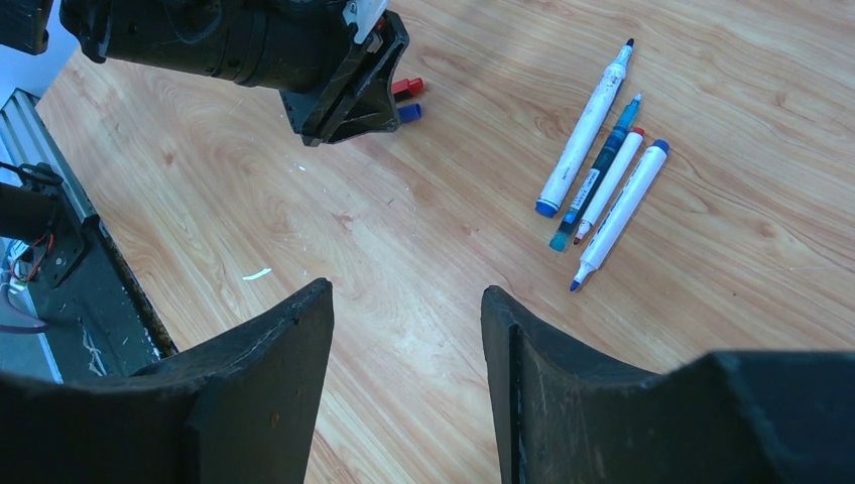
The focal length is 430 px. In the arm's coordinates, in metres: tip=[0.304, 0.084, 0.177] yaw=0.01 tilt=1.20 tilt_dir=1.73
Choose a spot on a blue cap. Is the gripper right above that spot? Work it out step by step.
Blue cap: pixel (410, 111)
Spot straight below the gripper: (501, 330)
Offset right in the image ≈ -0.064 m
Offset up in the image ≈ 0.181 m
Image right, in the arm's axes = (cos(yaw), sin(yaw)) = (cos(0.01), sin(0.01)) = (1.000, 0.010)
Image up, in the arm's axes = (-sin(yaw), cos(yaw)) = (-0.010, 1.000)
Move = offset right * image right + offset up * image up = -0.064 * (1.000, 0.010) + 0.181 * (-0.010, 1.000) = (-0.066, 0.180) m
New position = tip + move = (0.304, 0.084) + (-0.066, 0.180) = (0.238, 0.264) m
Distance to move = sqrt((-0.066)^2 + 0.180^2) = 0.192 m
Lined up (within 0.02 m)? 0.192 >= 0.02, so no
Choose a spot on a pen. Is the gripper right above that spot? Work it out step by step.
Pen: pixel (615, 138)
Spot straight below the gripper: (501, 330)
Offset right in the image ≈ 0.086 m
Offset up in the image ≈ 0.121 m
Image right, in the arm's axes = (cos(yaw), sin(yaw)) = (cos(0.01), sin(0.01)) = (1.000, 0.010)
Image up, in the arm's axes = (-sin(yaw), cos(yaw)) = (-0.010, 1.000)
Move = offset right * image right + offset up * image up = 0.086 * (1.000, 0.010) + 0.121 * (-0.010, 1.000) = (0.085, 0.122) m
New position = tip + move = (0.304, 0.084) + (0.085, 0.122) = (0.389, 0.206) m
Distance to move = sqrt(0.085^2 + 0.122^2) = 0.149 m
Lined up (within 0.02 m)? 0.149 >= 0.02, so no
